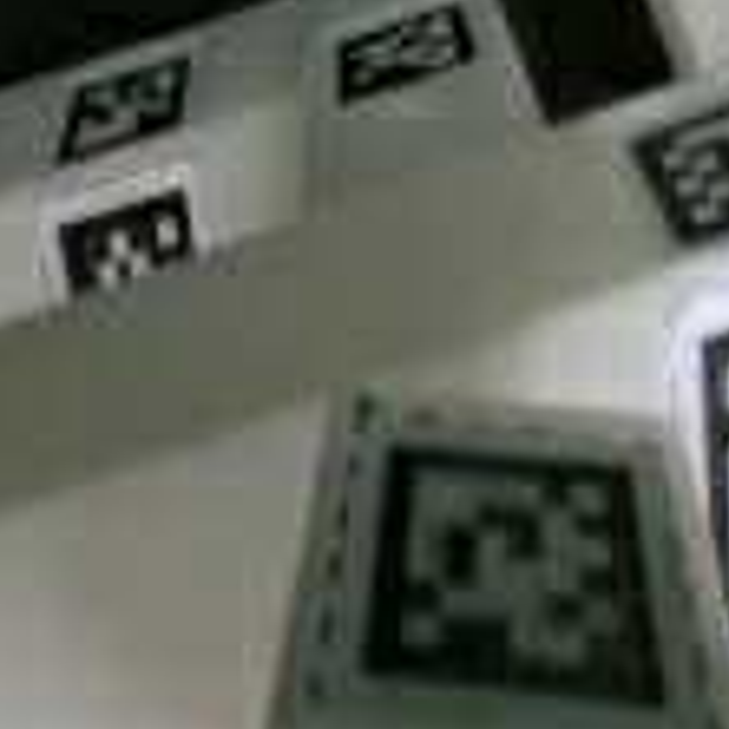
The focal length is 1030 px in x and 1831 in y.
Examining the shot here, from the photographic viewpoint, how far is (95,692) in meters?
0.101

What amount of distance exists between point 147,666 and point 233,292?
0.025 metres

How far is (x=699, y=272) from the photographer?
0.313ft

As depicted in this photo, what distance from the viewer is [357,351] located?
0.099 meters

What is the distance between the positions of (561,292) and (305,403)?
2.5 centimetres

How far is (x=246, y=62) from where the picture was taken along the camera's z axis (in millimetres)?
173

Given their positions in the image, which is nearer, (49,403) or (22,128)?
(49,403)

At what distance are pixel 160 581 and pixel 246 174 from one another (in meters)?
0.069

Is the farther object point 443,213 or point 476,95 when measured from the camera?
point 476,95

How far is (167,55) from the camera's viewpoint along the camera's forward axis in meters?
0.182

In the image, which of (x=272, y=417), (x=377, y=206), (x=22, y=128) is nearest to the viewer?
(x=272, y=417)

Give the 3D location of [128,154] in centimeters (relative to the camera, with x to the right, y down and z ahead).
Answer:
(-3.7, -1.8, 16.3)

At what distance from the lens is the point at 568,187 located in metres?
0.111

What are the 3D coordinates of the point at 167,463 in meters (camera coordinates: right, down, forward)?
(-0.018, 0.005, 0.096)

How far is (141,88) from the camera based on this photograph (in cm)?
17.6

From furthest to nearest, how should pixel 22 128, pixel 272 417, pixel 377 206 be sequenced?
pixel 22 128, pixel 377 206, pixel 272 417

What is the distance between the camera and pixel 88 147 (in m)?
0.166

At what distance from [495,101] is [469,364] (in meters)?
0.041

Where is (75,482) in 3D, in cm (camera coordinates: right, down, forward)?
(-2.7, 0.6, 9.7)

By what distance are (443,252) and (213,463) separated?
0.027 metres

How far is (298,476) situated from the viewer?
0.097 meters

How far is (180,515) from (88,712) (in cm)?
1.5
